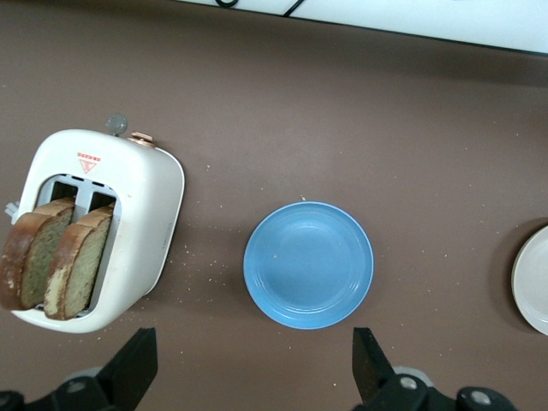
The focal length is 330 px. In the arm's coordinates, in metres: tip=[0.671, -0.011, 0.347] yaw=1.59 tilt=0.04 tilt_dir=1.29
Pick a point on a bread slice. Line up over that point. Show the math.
Bread slice: pixel (32, 239)
Spot straight below the gripper: (261, 228)
Error right in the picture ≈ -0.202 m
Error up in the picture ≈ 0.027 m, after correcting for the viewing angle (in raw pixels, the point is below the landing spot)
Picture right, in the arm's axes = (cos(yaw), sin(yaw)) = (cos(1.59), sin(1.59)) = (-0.019, 1.000)
Picture up, in the arm's axes = (-sin(yaw), cos(yaw)) = (-1.000, -0.019)
Move = error right × picture right + error up × picture up = -0.202 × (-0.019, 1.000) + 0.027 × (-1.000, -0.019) = (-0.023, -0.203) m
New position = tip + move = (0.671, -0.011) + (-0.023, -0.203) = (0.648, -0.214) m
Length of the move = √((-0.023)² + (-0.203)²) = 0.204 m
Lined up to begin with (within 0.02 m)? 0.204 ≥ 0.02, so no
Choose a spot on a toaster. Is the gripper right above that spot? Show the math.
Toaster: pixel (101, 169)
Spot straight below the gripper: (261, 228)
Error right in the picture ≈ -0.164 m
Error up in the picture ≈ 0.089 m
Picture right, in the arm's axes = (cos(yaw), sin(yaw)) = (cos(1.59), sin(1.59)) = (-0.019, 1.000)
Picture up, in the arm's axes = (-sin(yaw), cos(yaw)) = (-1.000, -0.019)
Move = error right × picture right + error up × picture up = -0.164 × (-0.019, 1.000) + 0.089 × (-1.000, -0.019) = (-0.086, -0.166) m
New position = tip + move = (0.671, -0.011) + (-0.086, -0.166) = (0.585, -0.177) m
Length of the move = √((-0.086)² + (-0.166)²) = 0.187 m
Lined up (within 0.02 m)? 0.187 ≥ 0.02, so no
